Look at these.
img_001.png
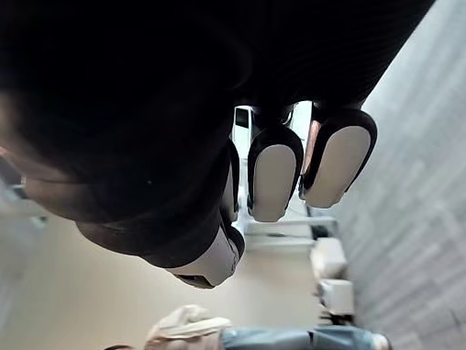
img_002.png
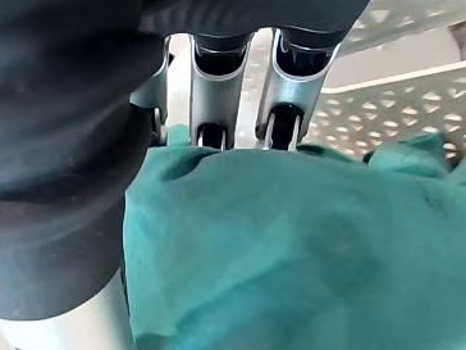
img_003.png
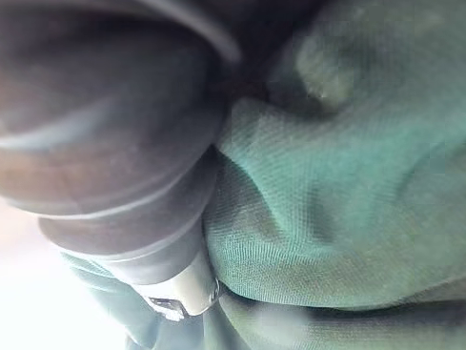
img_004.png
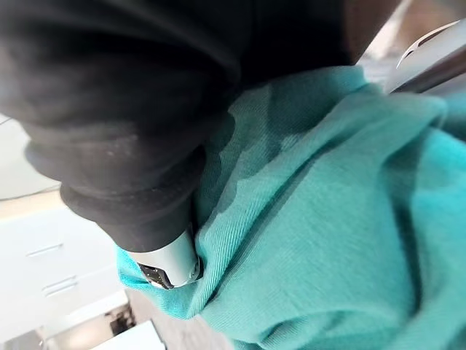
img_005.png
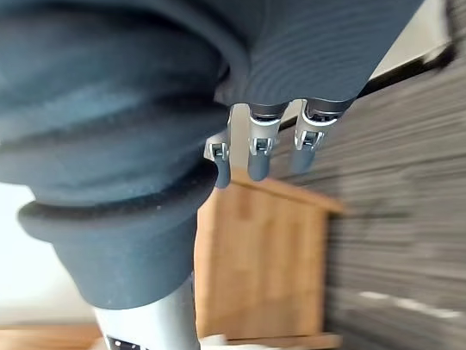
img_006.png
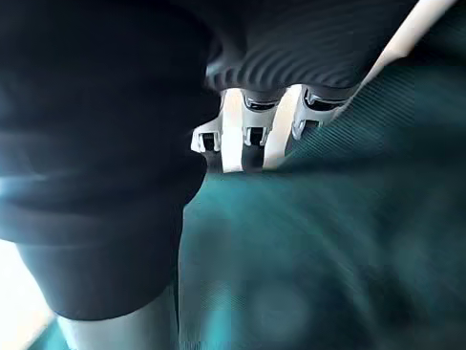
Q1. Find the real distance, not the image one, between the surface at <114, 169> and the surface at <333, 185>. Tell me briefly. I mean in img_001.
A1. Close to 7.9 centimetres.

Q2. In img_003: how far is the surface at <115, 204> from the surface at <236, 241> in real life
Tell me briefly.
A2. ~3.0 centimetres

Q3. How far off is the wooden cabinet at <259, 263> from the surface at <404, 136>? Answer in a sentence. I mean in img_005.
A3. They're about 45.9 centimetres apart.

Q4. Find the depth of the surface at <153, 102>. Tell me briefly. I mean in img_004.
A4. 5.0 centimetres or so.

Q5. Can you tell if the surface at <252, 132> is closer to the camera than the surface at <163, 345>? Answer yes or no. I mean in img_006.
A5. no

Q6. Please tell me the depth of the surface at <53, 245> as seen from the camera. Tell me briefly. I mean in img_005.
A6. Roughly 6.2 centimetres.

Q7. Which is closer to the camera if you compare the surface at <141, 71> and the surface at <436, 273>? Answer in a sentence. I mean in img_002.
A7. The nearer one is the surface at <141, 71>.

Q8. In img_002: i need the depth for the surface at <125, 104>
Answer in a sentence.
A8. The depth is 6.3 centimetres.

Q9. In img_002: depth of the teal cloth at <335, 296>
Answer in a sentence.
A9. It's about 10.2 centimetres away.

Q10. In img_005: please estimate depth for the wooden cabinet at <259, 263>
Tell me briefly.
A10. Roughly 56.9 centimetres from the viewpoint.

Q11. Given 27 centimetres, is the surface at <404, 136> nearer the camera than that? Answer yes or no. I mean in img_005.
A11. no

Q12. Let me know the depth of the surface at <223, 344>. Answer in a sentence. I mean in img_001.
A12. It's roughly 133.4 centimetres from the lens.

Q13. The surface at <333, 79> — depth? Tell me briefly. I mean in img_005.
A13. 8.2 centimetres.

